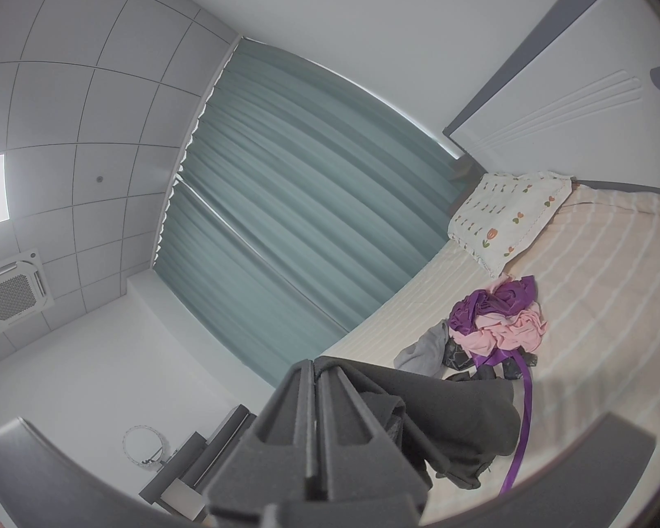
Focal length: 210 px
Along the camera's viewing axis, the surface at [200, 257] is 2.247 m out.
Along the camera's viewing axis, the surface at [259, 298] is 2.193 m out.
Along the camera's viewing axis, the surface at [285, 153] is 1.615 m out.
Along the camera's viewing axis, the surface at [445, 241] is 1.549 m out.
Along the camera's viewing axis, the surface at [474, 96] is 0.550 m out.
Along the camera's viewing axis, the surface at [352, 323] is 1.997 m out.
